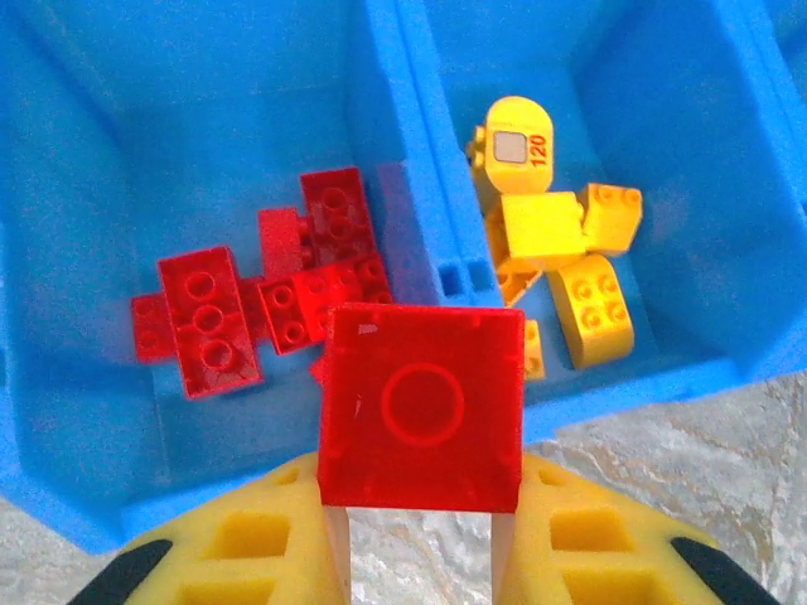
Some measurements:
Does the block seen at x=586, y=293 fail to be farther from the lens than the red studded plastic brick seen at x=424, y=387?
no
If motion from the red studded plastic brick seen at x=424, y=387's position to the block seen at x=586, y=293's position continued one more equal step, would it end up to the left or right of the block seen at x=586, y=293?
right
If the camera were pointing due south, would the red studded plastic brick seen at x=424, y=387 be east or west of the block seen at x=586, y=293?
east
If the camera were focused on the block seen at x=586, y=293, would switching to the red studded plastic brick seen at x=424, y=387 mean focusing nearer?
yes
